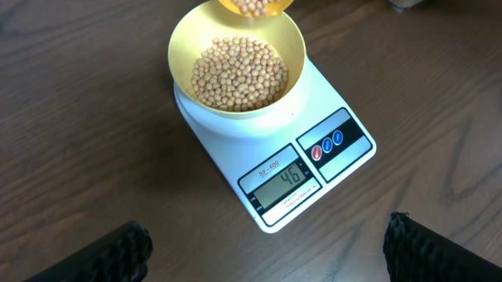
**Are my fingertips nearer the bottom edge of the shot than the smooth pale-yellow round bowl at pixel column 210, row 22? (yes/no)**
Yes.

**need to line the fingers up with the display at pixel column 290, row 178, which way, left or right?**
Right.

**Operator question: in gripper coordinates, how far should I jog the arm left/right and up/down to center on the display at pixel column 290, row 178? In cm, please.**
2.3 cm right / 7.9 cm down.

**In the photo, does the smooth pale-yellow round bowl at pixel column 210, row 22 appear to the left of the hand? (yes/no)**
Yes.

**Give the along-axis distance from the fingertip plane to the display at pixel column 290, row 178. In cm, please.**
Approx. 15.3 cm.

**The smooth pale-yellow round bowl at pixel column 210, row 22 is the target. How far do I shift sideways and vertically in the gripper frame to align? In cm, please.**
5.5 cm left / 6.0 cm up.

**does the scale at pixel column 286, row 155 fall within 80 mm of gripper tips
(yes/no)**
No.

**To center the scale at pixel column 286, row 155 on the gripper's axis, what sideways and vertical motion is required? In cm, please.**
1.9 cm right / 6.1 cm down.

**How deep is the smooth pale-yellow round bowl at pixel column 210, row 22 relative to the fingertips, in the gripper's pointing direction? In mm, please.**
Approx. 213 mm.

